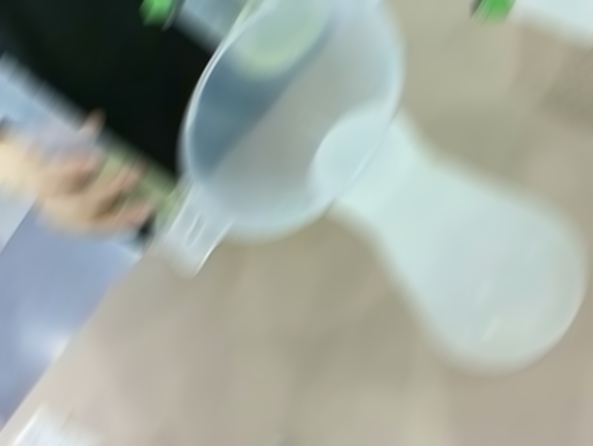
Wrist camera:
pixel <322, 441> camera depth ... 398 millimeters
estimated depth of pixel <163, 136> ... 608 millimeters
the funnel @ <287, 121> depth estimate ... 241 millimeters
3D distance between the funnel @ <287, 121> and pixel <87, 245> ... 2788 millimeters
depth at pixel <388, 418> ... 374 millimeters
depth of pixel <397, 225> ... 259 millimeters
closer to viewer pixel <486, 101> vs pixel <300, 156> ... pixel <300, 156>
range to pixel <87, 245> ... 2836 millimeters
